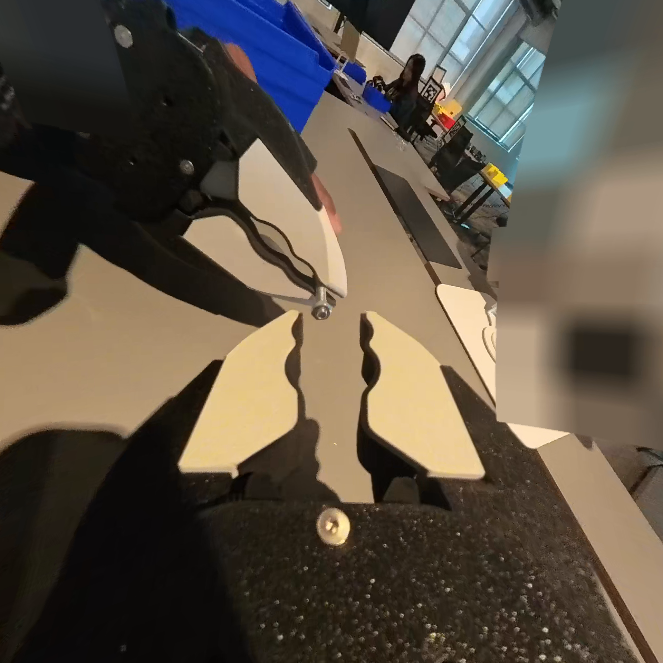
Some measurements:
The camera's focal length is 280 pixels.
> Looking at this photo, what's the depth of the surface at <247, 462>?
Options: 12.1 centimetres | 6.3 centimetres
6.3 centimetres
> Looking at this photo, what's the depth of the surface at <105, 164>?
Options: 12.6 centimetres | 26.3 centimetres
12.6 centimetres
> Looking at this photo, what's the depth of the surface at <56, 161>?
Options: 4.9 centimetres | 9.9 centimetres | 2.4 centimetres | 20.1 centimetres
20.1 centimetres
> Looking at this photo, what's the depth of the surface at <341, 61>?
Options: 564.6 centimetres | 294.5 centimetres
294.5 centimetres
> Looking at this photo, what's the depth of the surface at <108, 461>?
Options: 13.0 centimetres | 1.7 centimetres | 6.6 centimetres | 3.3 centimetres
13.0 centimetres
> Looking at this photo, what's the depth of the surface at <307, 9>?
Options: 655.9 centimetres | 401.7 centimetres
401.7 centimetres
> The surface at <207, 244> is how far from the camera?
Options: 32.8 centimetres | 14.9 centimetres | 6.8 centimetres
14.9 centimetres
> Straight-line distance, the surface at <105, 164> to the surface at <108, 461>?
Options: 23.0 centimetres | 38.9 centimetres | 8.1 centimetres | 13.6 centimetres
13.6 centimetres
